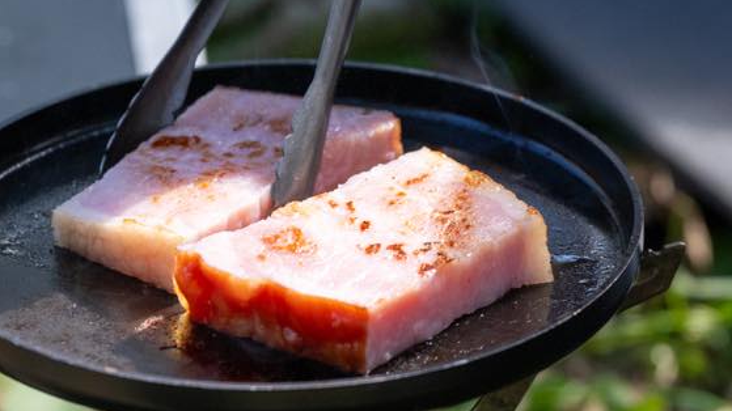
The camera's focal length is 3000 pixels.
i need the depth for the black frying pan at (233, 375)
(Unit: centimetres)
54.1 centimetres or so.

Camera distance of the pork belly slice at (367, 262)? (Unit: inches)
21.5 inches or so.

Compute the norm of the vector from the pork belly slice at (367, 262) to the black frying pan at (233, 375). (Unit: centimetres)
Just about 3.1 centimetres.

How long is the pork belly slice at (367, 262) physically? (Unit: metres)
I'd put the pork belly slice at (367, 262) at 0.069 metres.

